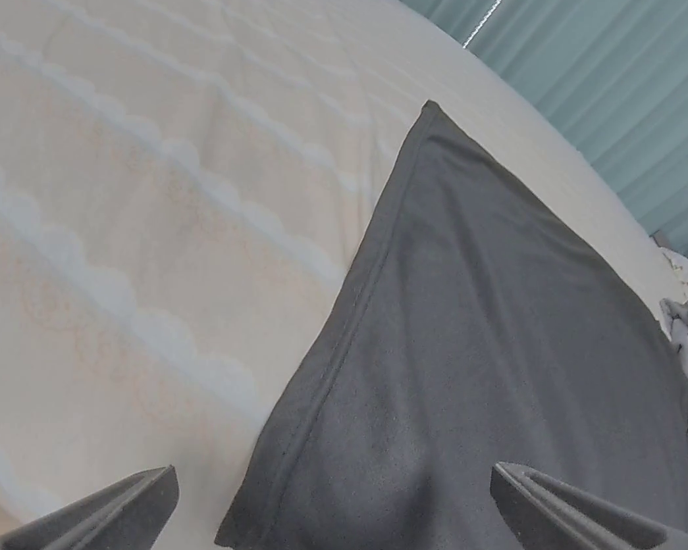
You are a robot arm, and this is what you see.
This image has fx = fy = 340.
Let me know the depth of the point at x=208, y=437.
about 11 cm
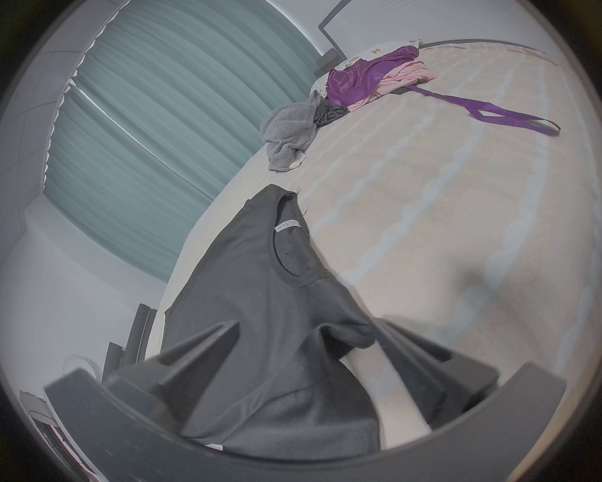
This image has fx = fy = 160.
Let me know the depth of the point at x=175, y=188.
about 136 cm
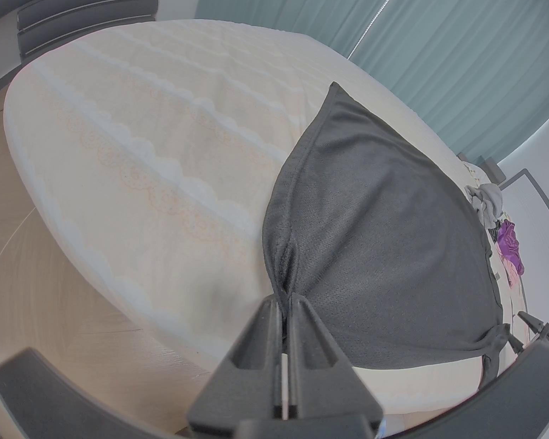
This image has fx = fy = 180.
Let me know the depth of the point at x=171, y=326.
about 9 cm
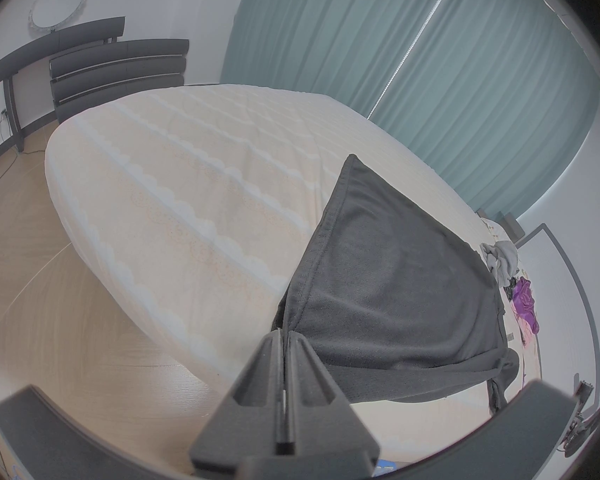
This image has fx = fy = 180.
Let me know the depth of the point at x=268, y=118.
about 36 cm
